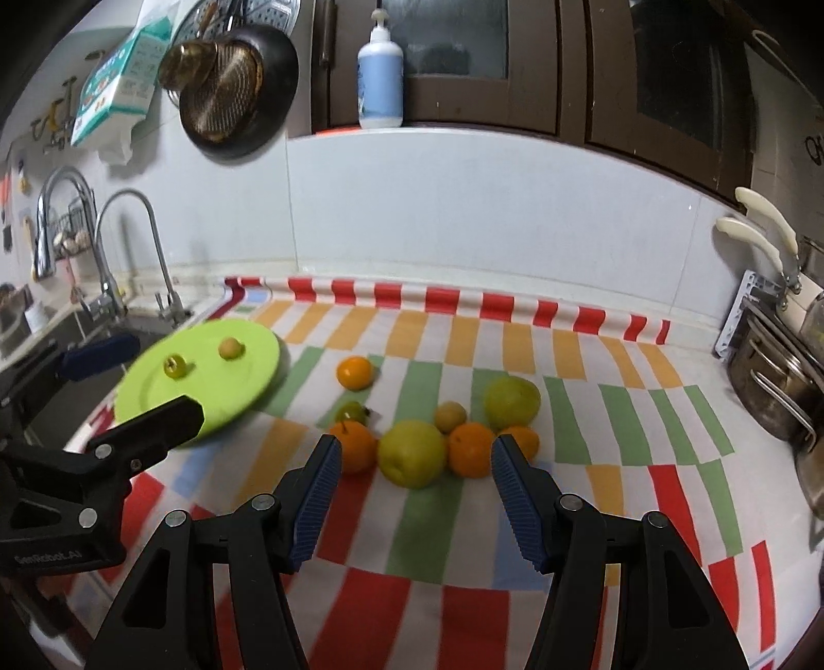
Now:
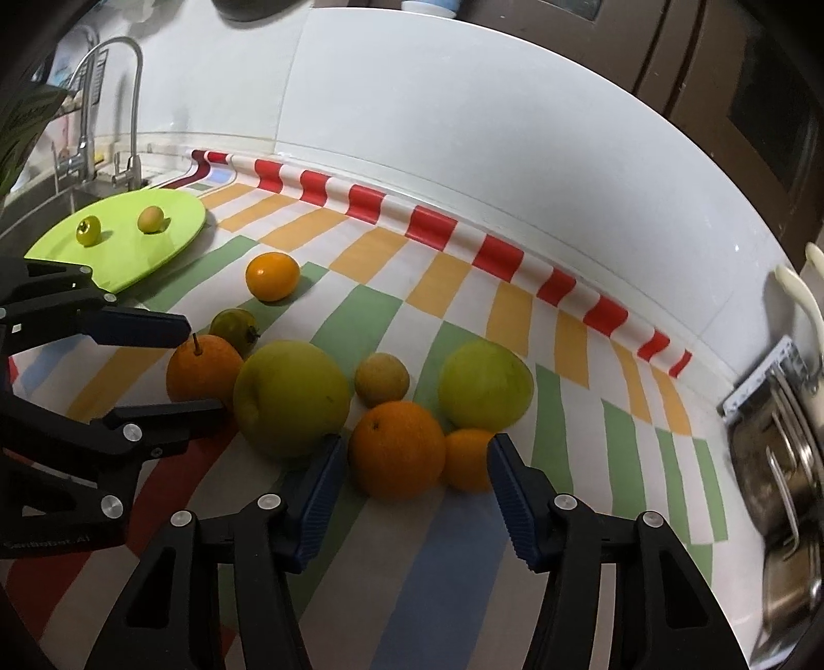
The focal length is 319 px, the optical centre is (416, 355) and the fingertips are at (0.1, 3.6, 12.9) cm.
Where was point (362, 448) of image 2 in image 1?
[454, 453]
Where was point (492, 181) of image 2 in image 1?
[475, 251]
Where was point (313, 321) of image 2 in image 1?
[392, 394]
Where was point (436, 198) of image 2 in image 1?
[439, 277]
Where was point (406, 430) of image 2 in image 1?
[473, 437]
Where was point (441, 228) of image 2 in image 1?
[450, 299]
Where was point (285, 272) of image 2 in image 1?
[364, 367]
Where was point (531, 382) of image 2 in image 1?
[538, 391]
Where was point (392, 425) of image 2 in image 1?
[466, 437]
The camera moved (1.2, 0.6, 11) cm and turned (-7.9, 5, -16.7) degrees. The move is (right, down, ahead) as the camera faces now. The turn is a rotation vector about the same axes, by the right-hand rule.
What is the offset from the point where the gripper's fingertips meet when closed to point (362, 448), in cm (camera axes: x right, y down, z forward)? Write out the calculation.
In image 1: (454, 453)
Lens distortion: small
Corrected for the turn = (454, 453) rotated by (7.9, -5, 16.7) degrees = (403, 409)
Shift in x = 403 − 362 = 41 px
Pixels from centre = 403 − 416 = -13 px
Depth = (focal length × move right − pixels from centre × move ahead) / shift = (319 × 1.2 − (-13) × 11) / 41 = (382.8 − (-143)) / 41 = 525.8 / 41 = 12.8 cm
Right of the camera ≈ -2.2 cm
Down from the camera ≈ 3.9 cm
From the fingertips = (right, down, depth) − fingertips = (-2.2, 3.9, 12.8) − (0.1, 3.6, 12.9) = (-2.3, 0.3, -0.1) cm
Between the fingers? maybe
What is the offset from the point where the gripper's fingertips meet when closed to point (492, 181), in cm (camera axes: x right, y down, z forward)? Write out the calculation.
In image 1: (475, 251)
Lens distortion: too large to triangulate
Estimated depth ≈ 27.8 cm
Right of the camera ≈ 7.6 cm
Down from the camera ≈ -17.4 cm
From the fingertips = (right, down, depth) − fingertips = (7.6, -17.4, 27.8) − (0.1, 3.6, 12.9) = (7.5, -21.0, 14.9) cm
Between the fingers? no
